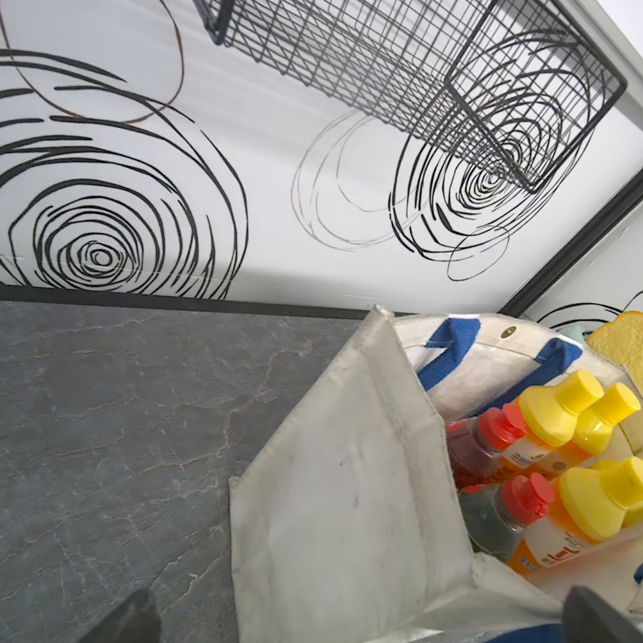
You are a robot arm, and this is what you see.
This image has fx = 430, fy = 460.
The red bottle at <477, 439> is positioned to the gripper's right.
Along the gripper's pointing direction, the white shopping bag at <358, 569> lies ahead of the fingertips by 101 millimetres.
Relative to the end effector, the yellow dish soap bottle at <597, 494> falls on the right.
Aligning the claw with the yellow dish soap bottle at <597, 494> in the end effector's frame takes 177 millimetres right and 140 millimetres down.
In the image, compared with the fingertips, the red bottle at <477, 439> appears higher.
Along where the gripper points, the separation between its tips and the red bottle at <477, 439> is 213 millimetres.
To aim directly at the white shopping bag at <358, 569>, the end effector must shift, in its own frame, down.
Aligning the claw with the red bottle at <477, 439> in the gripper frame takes 93 millimetres right and 117 millimetres down.
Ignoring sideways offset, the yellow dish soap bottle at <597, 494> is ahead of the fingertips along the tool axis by 180 millimetres.
